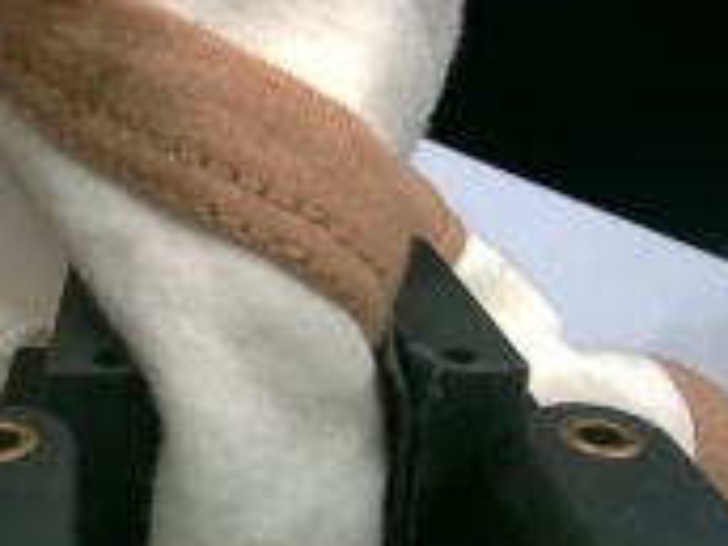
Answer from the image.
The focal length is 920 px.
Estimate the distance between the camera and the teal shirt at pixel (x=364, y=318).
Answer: not in the image
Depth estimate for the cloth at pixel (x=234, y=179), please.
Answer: approx. 8.0 centimeters
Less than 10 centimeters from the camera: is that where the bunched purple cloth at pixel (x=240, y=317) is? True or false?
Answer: no bunched purple cloth visible
